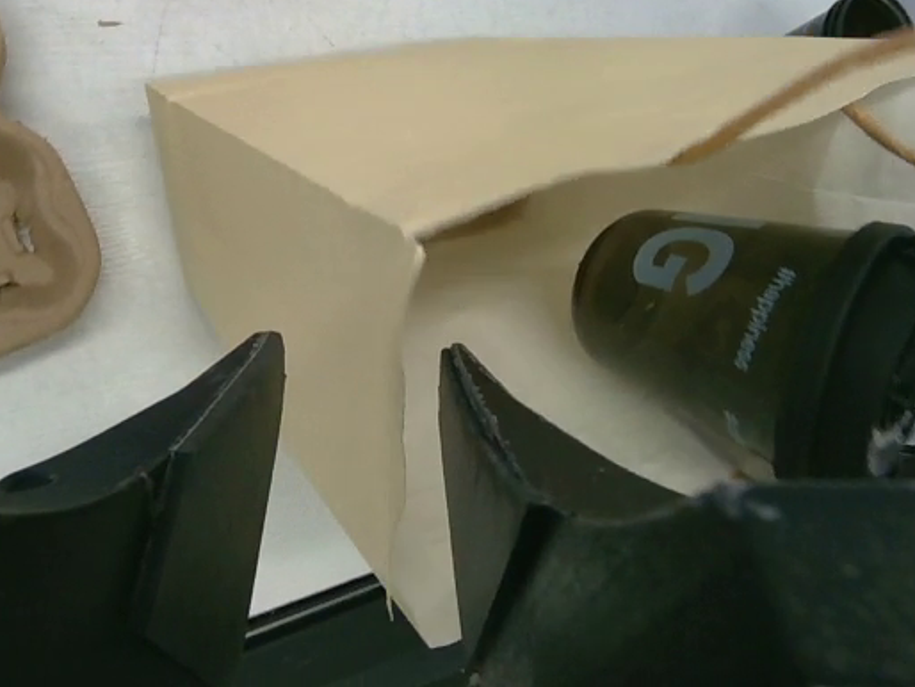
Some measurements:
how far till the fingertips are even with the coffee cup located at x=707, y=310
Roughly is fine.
2 in
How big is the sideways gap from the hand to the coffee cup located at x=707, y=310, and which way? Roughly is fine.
right: 4 in
